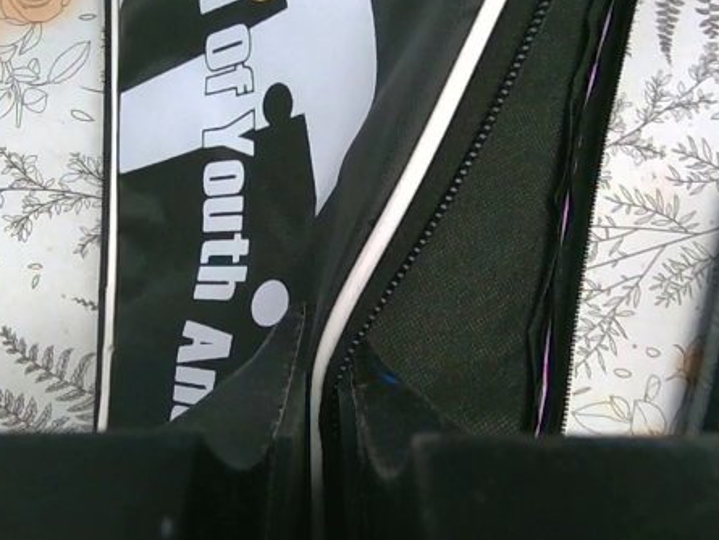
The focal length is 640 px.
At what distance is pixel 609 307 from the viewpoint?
26.2 cm

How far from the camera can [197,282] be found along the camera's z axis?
182 millimetres

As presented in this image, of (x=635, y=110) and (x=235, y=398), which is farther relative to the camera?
(x=635, y=110)

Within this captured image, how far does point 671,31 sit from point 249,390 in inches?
9.88

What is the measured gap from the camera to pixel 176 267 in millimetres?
188

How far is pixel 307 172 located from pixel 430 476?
12.5 centimetres

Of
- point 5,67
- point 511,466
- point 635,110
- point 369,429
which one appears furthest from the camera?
point 635,110

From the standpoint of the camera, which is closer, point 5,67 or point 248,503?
point 248,503

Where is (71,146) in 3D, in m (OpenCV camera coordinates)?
(-0.107, -0.046, 0.229)

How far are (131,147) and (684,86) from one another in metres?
0.22

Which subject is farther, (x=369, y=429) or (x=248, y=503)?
(x=369, y=429)

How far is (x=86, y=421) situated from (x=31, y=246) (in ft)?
0.22

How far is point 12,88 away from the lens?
0.738 feet

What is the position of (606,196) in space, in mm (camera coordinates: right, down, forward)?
(100, -30, 261)

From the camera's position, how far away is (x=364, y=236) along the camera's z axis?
114mm

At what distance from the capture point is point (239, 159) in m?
0.17

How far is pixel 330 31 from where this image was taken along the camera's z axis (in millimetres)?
155

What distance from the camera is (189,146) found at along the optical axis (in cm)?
18.9

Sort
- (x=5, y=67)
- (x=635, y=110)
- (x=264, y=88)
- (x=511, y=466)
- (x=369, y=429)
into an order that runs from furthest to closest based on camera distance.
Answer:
(x=635, y=110), (x=5, y=67), (x=264, y=88), (x=369, y=429), (x=511, y=466)

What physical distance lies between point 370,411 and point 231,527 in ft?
0.14

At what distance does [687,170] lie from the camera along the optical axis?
0.27 m

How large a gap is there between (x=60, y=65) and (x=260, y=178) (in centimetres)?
11.4

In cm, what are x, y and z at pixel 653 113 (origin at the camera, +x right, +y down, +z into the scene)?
(12.1, -6.4, 26.3)
